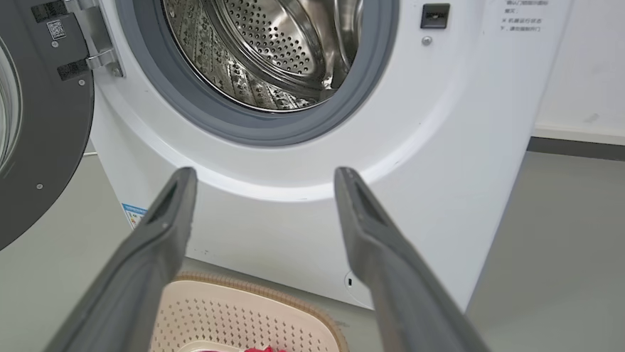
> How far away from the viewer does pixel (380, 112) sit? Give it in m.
Maybe 0.404 metres.
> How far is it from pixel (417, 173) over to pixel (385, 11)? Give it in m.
Best guess: 0.177 metres.
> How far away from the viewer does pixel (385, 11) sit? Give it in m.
Maybe 0.337 metres.
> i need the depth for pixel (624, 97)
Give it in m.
Estimated at 0.864 metres.
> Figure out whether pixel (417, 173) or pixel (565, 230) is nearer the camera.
Should be pixel (417, 173).
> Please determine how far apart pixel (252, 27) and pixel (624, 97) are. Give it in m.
Just about 0.854 metres.
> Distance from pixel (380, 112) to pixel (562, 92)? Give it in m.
That's roughly 0.712 metres.
